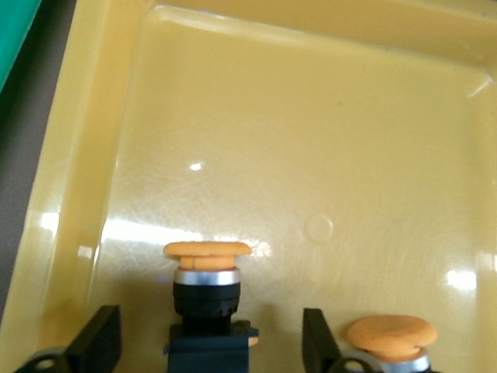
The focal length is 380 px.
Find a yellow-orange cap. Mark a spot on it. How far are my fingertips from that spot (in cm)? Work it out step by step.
Where the fingertips would meet: pixel (214, 323), depth ≈ 16.4 cm
Yellow-orange cap: pixel (395, 338), depth ≈ 16.6 cm
Ahead = object depth - fingertip depth = 16.6 - 16.4 = 0.2 cm
Right of the fingertips ≈ 7.9 cm
Down from the fingertips ≈ 0.7 cm
Total distance = √(ahead² + right² + down²) = √(0.2² + 7.9² + 0.7²) = 7.9 cm
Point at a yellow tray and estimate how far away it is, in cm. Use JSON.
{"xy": [345, 120], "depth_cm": 21.5}
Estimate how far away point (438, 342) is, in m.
0.199
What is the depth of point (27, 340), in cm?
14.4
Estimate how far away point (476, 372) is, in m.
0.200
